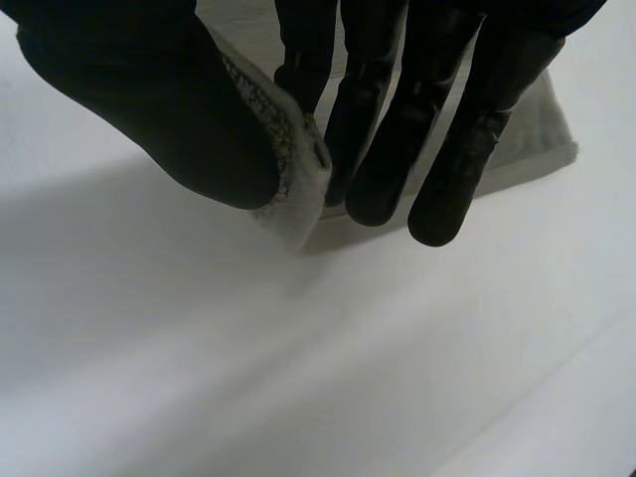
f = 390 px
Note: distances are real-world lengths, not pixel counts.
Prompt: What is the direct line distance between pixel (462,243) and pixel (531,248)?
Response: 7.5 centimeters

Prompt: What is the direct line distance between pixel (624,315) and pixel (601,319)?
Response: 3.8 centimeters

Prompt: What is the direct line distance between pixel (588,301) and pixel (552,398)?
Response: 9.8 centimeters

Prompt: Determine whether pixel (568,251) is located at a distance greater than 20 centimeters from the camera. (yes/no)
Response: yes

Prompt: Tell me whether pixel (624,315) is closer to the camera than pixel (552,398). (yes/no)
Response: no

